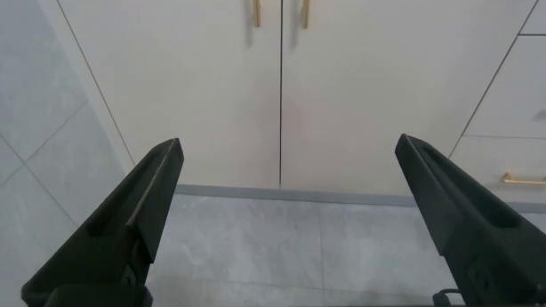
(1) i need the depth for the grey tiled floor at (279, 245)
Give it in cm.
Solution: 84.4 centimeters
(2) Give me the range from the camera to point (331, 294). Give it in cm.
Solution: 73.3 centimeters
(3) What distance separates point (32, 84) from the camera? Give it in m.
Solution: 0.515 meters
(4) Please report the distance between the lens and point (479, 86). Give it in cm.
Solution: 56.4 centimeters
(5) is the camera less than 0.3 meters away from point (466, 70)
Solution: no
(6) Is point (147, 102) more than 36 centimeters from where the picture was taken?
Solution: yes
